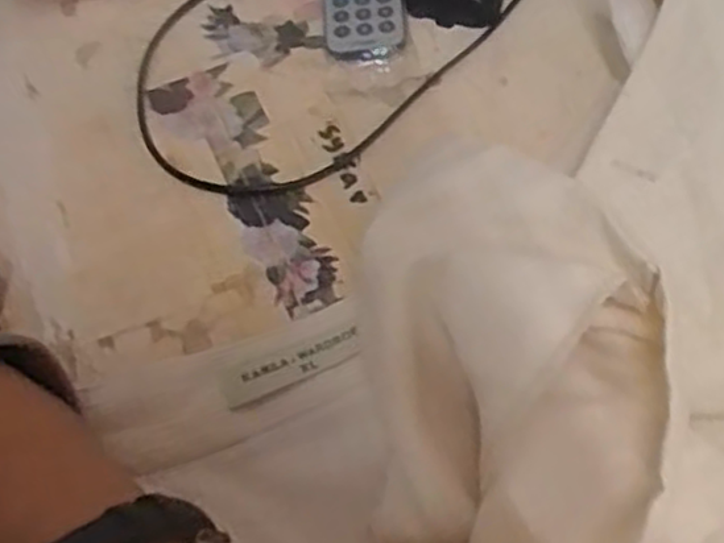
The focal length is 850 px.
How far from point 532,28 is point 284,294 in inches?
7.28

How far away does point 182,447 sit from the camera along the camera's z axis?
0.332 m

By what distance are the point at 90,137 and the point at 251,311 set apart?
0.384 feet

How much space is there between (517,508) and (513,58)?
0.731 ft

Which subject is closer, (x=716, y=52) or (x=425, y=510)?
(x=425, y=510)

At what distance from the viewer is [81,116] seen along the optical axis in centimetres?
40.9

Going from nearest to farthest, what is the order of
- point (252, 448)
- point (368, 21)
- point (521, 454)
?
point (521, 454) → point (252, 448) → point (368, 21)

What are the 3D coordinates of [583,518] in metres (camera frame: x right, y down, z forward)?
(0.074, 0.080, 0.284)

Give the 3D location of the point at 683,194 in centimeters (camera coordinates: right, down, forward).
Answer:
(13.3, -3.1, 33.5)

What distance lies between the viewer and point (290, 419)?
0.334 metres

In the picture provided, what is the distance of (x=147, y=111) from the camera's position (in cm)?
40.6

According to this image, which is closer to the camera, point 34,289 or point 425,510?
point 425,510

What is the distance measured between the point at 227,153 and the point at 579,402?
0.195m

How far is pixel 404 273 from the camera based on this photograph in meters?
0.282

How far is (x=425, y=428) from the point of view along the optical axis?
0.953 ft

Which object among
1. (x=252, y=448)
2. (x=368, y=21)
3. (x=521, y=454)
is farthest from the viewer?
(x=368, y=21)

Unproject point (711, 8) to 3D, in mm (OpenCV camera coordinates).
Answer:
(157, -118, 352)

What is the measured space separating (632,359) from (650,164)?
85 millimetres

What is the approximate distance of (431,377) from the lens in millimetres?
286

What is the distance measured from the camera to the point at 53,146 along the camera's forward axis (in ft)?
1.319

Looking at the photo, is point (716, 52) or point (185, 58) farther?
point (185, 58)

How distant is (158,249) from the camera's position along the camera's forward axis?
0.376m

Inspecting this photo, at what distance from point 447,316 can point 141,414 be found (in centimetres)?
12.2
